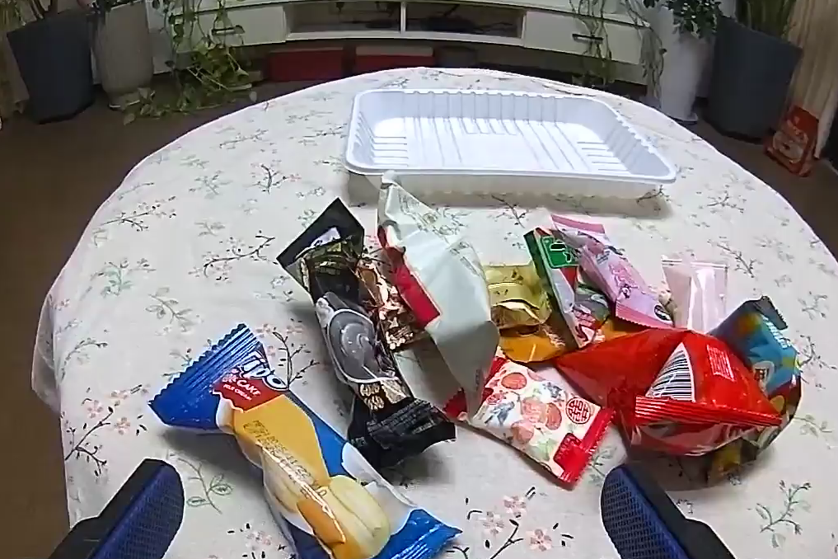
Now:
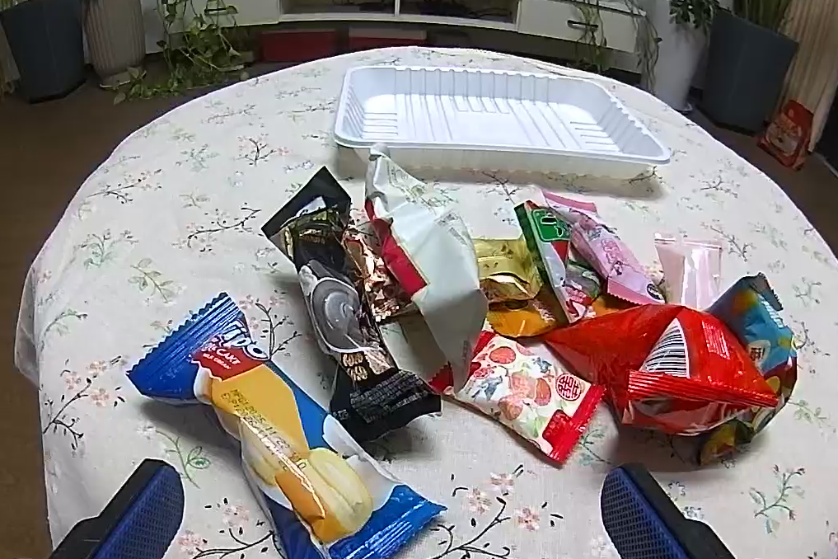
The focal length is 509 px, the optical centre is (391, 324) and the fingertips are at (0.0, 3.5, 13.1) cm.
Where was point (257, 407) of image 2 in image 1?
[278, 436]
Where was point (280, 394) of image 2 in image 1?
[300, 423]
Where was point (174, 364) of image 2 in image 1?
[195, 394]
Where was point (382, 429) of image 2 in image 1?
[399, 456]
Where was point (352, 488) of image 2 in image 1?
[370, 513]
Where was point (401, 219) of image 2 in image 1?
[414, 248]
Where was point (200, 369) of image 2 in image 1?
[222, 400]
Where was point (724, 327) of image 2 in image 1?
[729, 350]
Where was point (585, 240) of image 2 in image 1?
[594, 263]
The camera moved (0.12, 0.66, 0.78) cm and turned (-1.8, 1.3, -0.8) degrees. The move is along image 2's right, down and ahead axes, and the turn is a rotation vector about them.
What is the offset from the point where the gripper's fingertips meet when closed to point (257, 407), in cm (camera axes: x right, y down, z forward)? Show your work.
In image 1: (278, 436)
Lens distortion: too large to triangulate
Estimated depth ≈ 19.9 cm
Right of the camera ≈ -5.4 cm
Down from the camera ≈ 3.4 cm
From the fingertips = (right, down, depth) - fingertips = (-5.4, 3.4, 19.9) - (0.0, 3.5, 13.1) = (-5.4, -0.1, 6.8) cm
Between the fingers? no
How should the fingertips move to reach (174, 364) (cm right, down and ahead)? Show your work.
In image 1: (195, 394)
Lens distortion: too large to triangulate
Estimated depth ≈ 21.9 cm
Right of the camera ≈ -10.0 cm
Down from the camera ≈ 1.9 cm
From the fingertips = (right, down, depth) - fingertips = (-10.0, 1.9, 21.9) - (0.0, 3.5, 13.1) = (-10.0, -1.6, 8.8) cm
Between the fingers? no
